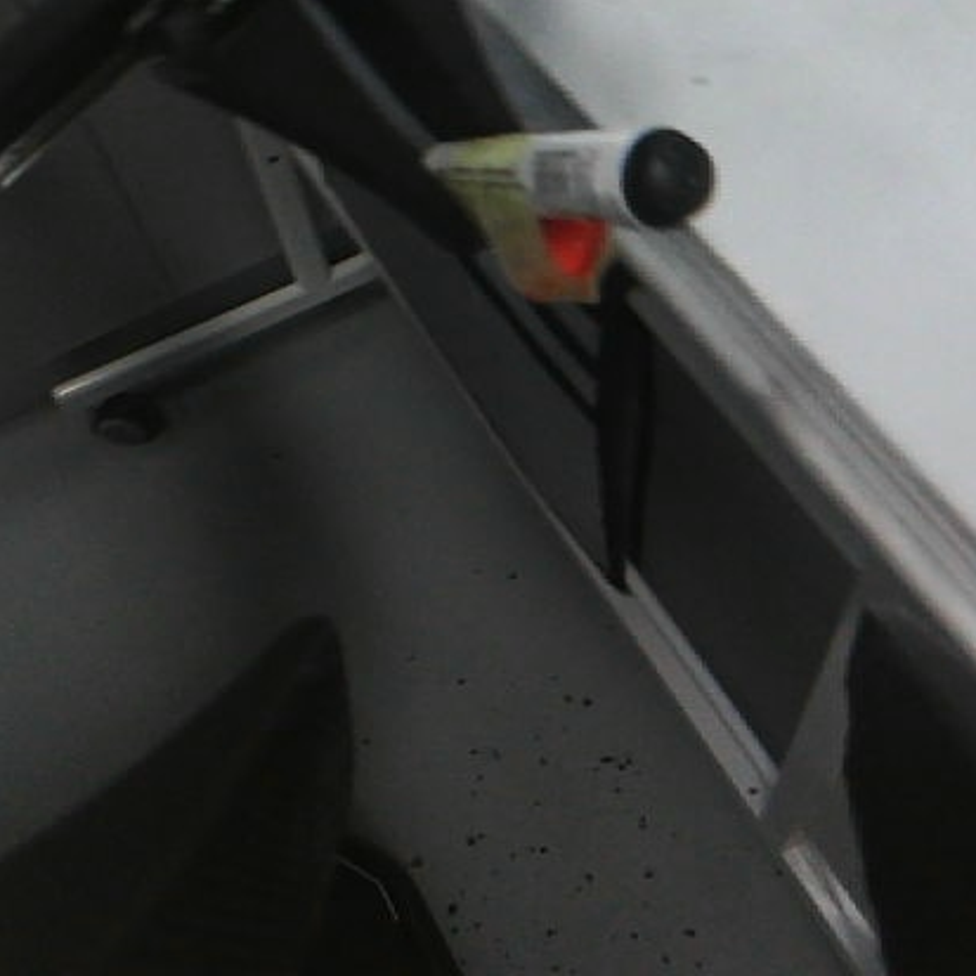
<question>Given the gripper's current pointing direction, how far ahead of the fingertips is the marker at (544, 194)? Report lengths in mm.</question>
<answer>Approx. 112 millimetres</answer>
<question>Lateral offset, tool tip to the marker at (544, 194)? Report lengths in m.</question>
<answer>Left: 0.01 metres</answer>
